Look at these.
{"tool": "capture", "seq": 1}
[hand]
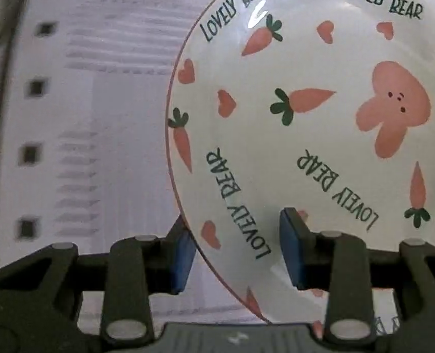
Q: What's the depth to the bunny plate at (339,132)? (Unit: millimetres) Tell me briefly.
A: About 171 mm from the camera.
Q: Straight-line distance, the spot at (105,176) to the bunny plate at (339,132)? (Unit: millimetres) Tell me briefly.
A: Around 158 mm, point to point.
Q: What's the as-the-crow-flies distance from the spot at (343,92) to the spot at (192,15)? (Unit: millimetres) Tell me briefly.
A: 198 mm or so.
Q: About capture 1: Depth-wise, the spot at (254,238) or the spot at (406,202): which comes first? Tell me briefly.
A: Looks like the spot at (254,238).
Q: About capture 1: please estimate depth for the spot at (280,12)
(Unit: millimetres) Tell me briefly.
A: 164 mm.
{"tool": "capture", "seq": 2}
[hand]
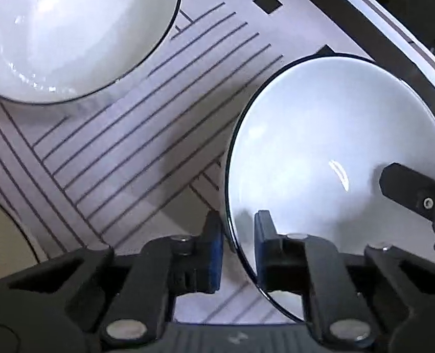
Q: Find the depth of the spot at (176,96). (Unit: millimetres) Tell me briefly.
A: Close to 220 mm.
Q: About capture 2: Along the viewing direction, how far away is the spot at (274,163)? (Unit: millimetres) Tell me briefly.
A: Roughly 182 mm from the viewpoint.
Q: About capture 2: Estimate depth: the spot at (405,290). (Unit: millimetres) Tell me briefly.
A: Approximately 71 mm.
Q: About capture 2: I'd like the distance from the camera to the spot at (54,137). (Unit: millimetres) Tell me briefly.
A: Its depth is about 207 mm.
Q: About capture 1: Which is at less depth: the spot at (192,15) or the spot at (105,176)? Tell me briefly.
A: The spot at (105,176) sits closer.
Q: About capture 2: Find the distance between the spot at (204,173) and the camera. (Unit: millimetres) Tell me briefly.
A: Around 213 mm.
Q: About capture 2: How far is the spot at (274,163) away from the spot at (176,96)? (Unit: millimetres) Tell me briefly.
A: 75 mm
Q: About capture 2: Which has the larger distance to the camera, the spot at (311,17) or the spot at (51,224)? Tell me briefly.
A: The more distant is the spot at (311,17).
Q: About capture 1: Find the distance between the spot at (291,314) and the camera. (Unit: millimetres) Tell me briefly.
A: 137 mm or so.
